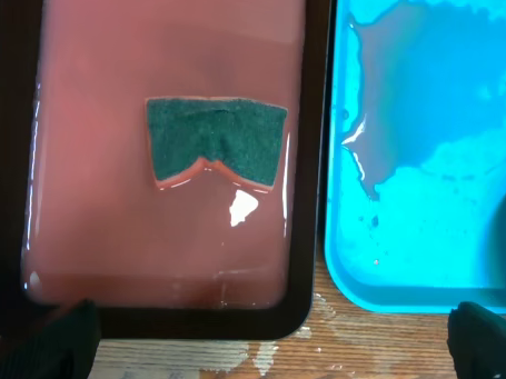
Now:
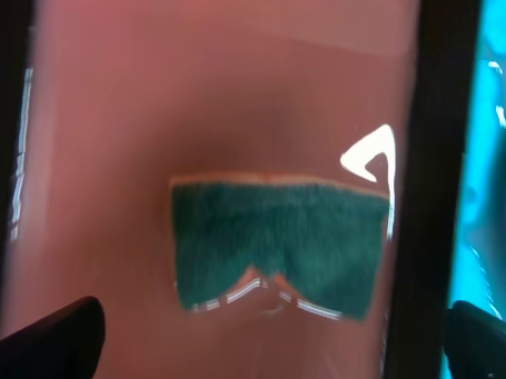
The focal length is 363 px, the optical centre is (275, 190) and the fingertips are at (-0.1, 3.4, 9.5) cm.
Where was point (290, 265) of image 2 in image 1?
[223, 146]
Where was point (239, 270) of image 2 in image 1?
[192, 151]
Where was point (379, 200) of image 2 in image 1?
[280, 109]
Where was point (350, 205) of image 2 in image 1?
[261, 111]
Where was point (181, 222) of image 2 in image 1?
[154, 122]
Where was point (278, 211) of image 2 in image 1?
[215, 113]
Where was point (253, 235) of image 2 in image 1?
[199, 127]
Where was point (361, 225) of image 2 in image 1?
[269, 123]
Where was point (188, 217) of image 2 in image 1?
[158, 119]
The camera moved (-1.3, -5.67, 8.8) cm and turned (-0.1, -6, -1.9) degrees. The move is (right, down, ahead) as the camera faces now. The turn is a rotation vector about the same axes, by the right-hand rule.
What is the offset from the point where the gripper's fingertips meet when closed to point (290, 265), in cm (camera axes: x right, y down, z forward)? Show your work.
Same point in image 1: (223, 146)
Lens distortion: small
Corrected for the turn = (223, 146) rotated by (0.1, 6, 1.9) degrees = (263, 145)
Parallax in y = 145 - 265 = -120 px
Pixels from centre = 145 - 190 = -45 px
Depth = (focal length * move down - pixels from centre * move ahead) / parallax = (363 * (-5.67) - (-45) * 8.8) / (-120) = (-2058.21 - (-396)) / (-120) = -1662.21 / (-120) = 13.9 cm
Right of the camera = (x - centre x) * depth / focal length = (290 - 275) * 13.9 / 363 = 0.6 cm
Down from the camera = (y - centre y) * depth / focal length = (265 - 190) * 13.9 / 363 = 2.9 cm
From the fingertips = (right, down, depth) - fingertips = (0.6, 2.9, 13.9) - (-0.1, 3.4, 9.5) = (0.7, -0.5, 4.4) cm
Would the fingertips close on that exact spot? no
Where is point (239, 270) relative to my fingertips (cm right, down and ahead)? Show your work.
Same point in image 1: (192, 151)
Lens distortion: small
Corrected for the turn = (192, 151) rotated by (0.1, 6, 1.9) degrees = (233, 149)
Parallax in y = 149 - 270 = -121 px
Pixels from centre = 149 - 190 = -41 px
Depth = (focal length * move down - pixels from centre * move ahead) / parallax = (363 * (-5.67) - (-41) * 8.8) / (-121) = (-2058.21 - (-360.8)) / (-121) = -1697.41 / (-121) = 14.0 cm
Right of the camera = (x - centre x) * depth / focal length = (239 - 275) * 14.0 / 363 = -1.4 cm
Down from the camera = (y - centre y) * depth / focal length = (270 - 190) * 14.0 / 363 = 3.1 cm
From the fingertips = (right, down, depth) - fingertips = (-1.4, 3.1, 14.0) - (-0.1, 3.4, 9.5) = (-1.3, -0.3, 4.5) cm
Would the fingertips close on that exact spot? no
